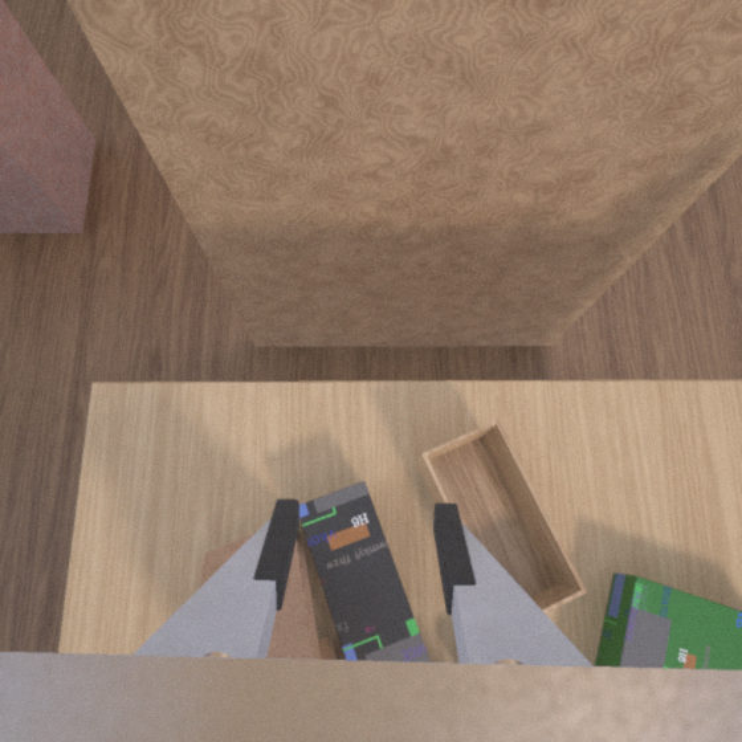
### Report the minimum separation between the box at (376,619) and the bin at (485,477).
50mm

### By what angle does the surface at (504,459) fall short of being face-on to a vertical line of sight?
90°

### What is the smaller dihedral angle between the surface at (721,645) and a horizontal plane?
0°

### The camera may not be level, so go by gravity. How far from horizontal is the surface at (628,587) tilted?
89°

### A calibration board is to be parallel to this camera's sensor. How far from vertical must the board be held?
74°

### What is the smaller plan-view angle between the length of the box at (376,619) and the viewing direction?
24°

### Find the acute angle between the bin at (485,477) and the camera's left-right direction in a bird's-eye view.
66°

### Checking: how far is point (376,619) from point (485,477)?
156mm

